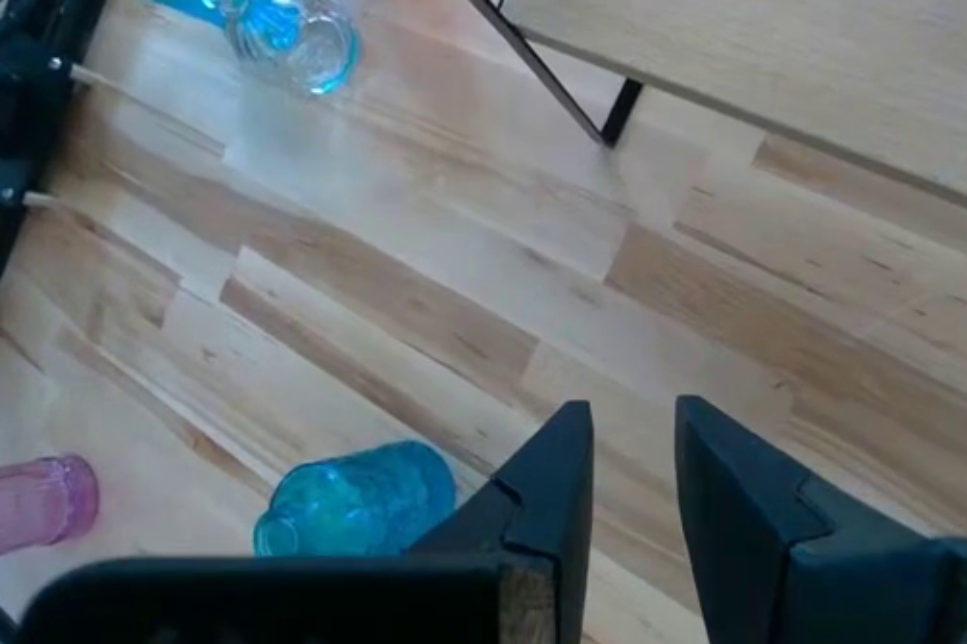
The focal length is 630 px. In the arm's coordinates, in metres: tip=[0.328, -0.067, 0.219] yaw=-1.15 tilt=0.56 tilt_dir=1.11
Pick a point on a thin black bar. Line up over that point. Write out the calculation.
Thin black bar: at (606, 135)
Going straight down, the gripper lands at: (759, 380)
Error right in the picture ≈ -0.080 m
Error up in the picture ≈ 0.137 m
Picture right, in the arm's axes = (cos(yaw), sin(yaw)) = (cos(-1.15), sin(-1.15)) = (0.408, -0.913)
Picture up, in the arm's axes = (-sin(yaw), cos(yaw)) = (0.913, 0.408)
Move = error right · picture right + error up · picture up = -0.080 · (0.408, -0.913) + 0.137 · (0.913, 0.408) = (0.092, 0.129) m
Target = tip + move = (0.328, -0.067) + (0.092, 0.129) = (0.420, 0.062) m
Distance to move = √(0.092² + 0.129²) = 0.158 m
Lined up before moving (within 0.02 m)? 0.158 ≥ 0.02, so no
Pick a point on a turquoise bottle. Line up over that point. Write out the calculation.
Turquoise bottle: at (358, 502)
Going straight down, the gripper lands at: (759, 380)
Error right in the picture ≈ -0.179 m
Error up in the picture ≈ -0.059 m
Picture right, in the arm's axes = (cos(yaw), sin(yaw)) = (cos(-1.15), sin(-1.15)) = (0.408, -0.913)
Picture up, in the arm's axes = (-sin(yaw), cos(yaw)) = (0.913, 0.408)
Move = error right · picture right + error up · picture up = -0.179 · (0.408, -0.913) + (-0.059) · (0.913, 0.408) = (-0.127, 0.139) m
Target = tip + move = (0.328, -0.067) + (-0.127, 0.139) = (0.201, 0.072) m
Distance to move = √((-0.127)² + 0.139²) = 0.188 m
Lined up before moving (within 0.02 m)? 0.188 ≥ 0.02, so no
